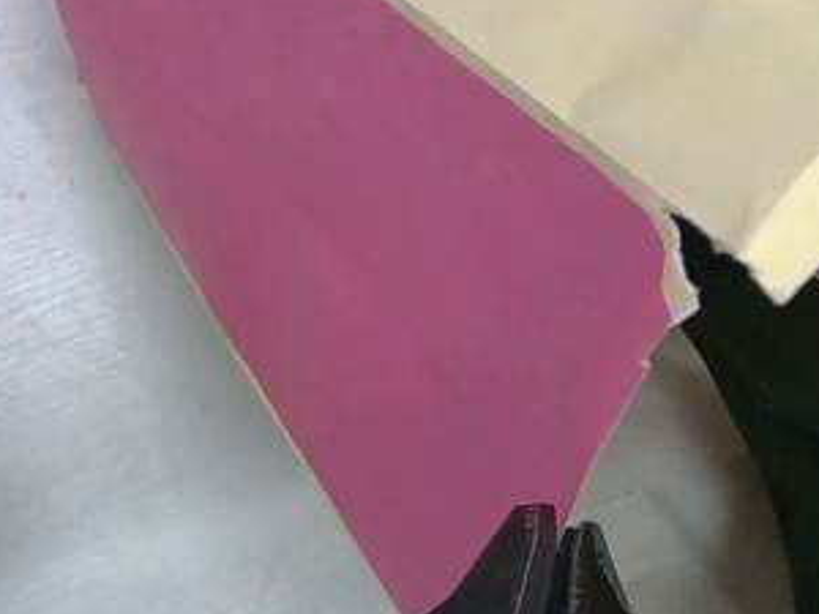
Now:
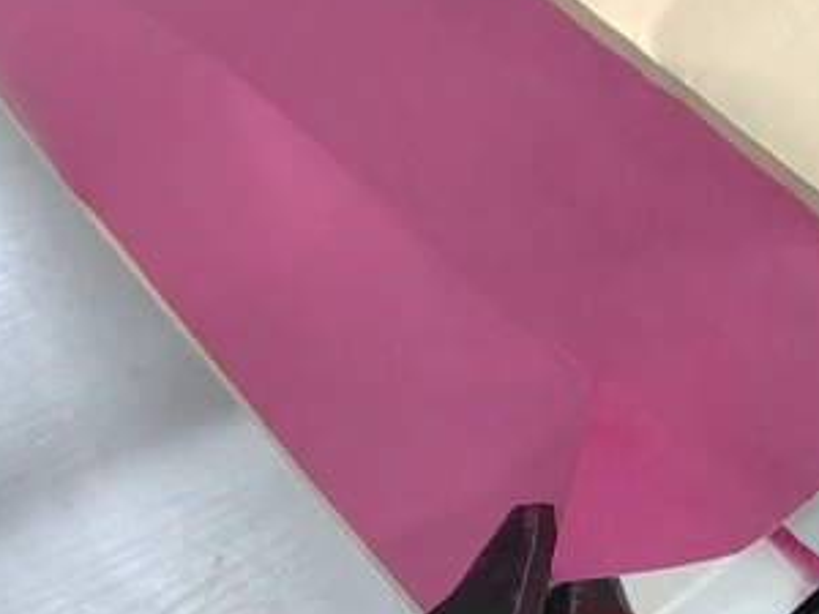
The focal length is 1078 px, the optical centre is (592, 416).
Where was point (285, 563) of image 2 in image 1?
[326, 577]
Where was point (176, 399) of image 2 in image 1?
[237, 431]
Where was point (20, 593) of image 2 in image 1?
[101, 591]
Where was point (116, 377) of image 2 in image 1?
[188, 411]
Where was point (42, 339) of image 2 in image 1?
[129, 377]
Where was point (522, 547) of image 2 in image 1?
on the gripper
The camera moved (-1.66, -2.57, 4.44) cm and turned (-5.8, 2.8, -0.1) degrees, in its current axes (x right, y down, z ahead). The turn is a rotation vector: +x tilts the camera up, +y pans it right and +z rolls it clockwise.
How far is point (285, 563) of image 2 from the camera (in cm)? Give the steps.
Same point in image 1: (326, 577)
Lens distortion: small
Corrected for the turn = (326, 577) rotated by (5.8, -2.8, 0.1) degrees = (272, 468)
Shift in y = 468 - 563 = -95 px
Pixels from centre = 468 - 416 = 52 px
Depth = (focal length * move down - pixels from centre * move ahead) / shift = (1078 * (-2.57) - 52 * 4.44) / (-95) = (-2770.46 - 230.88) / (-95) = -3001.34 / (-95) = 31.6 cm
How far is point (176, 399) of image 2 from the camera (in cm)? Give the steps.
Same point in image 1: (237, 431)
Lens distortion: small
Corrected for the turn = (237, 431) rotated by (5.8, -2.8, 0.1) degrees = (176, 320)
Shift in y = 320 - 399 = -79 px
Pixels from centre = 320 - 416 = -96 px
Depth = (focal length * move down - pixels from centre * move ahead) / shift = (1078 * (-2.57) - (-96) * 4.44) / (-79) = (-2770.46 - (-426.24)) / (-79) = -2344.22 / (-79) = 29.7 cm
